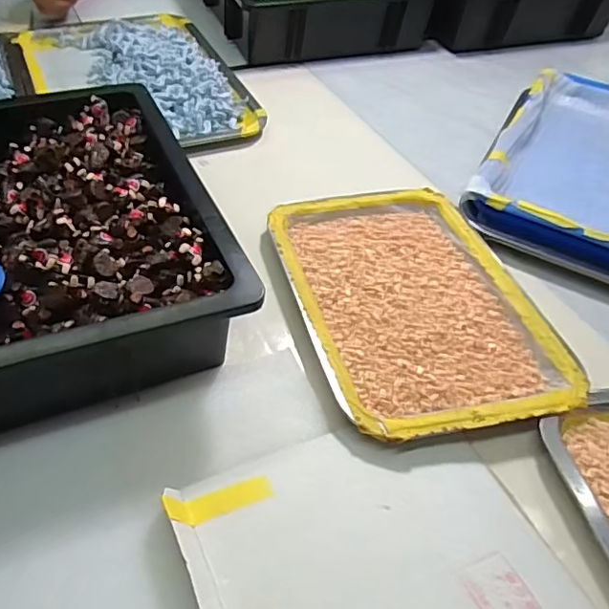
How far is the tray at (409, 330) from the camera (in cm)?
46.9
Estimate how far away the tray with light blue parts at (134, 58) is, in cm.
73.0
